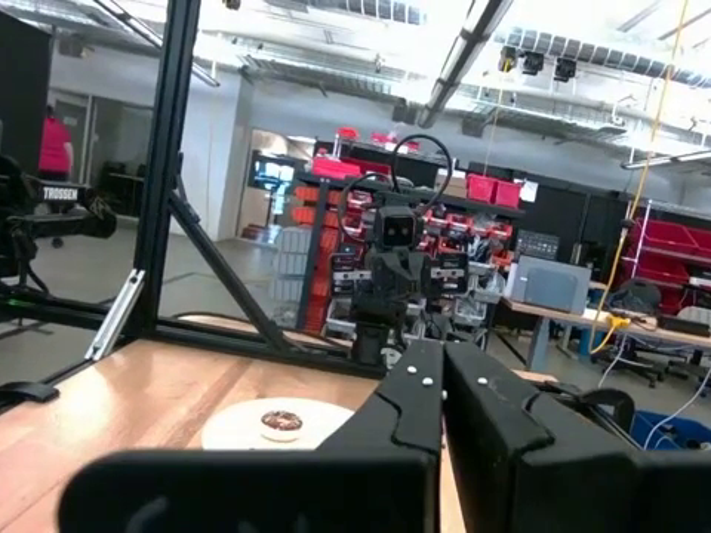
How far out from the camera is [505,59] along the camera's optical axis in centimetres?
408.1

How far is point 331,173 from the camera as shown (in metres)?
2.81

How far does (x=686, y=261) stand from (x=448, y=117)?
8.633ft

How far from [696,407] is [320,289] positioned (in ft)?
9.37

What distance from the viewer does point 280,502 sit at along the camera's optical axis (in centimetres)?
3.7

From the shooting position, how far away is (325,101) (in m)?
5.12

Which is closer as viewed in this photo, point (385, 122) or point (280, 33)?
point (280, 33)

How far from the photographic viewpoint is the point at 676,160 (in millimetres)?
4742

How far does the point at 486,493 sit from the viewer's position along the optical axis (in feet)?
0.23

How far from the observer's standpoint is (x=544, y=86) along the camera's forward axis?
171.72 inches

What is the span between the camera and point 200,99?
5.07 m

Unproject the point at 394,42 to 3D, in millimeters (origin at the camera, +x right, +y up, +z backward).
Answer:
(356, 2002, -4258)

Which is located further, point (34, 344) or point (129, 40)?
point (129, 40)

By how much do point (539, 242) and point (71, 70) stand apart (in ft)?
15.85

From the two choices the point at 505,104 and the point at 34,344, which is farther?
the point at 505,104

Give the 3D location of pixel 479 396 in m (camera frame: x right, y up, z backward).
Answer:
(0.019, -0.020, -0.074)

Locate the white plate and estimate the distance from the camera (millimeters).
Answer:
(237, 430), 518 millimeters

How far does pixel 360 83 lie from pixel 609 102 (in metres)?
2.44
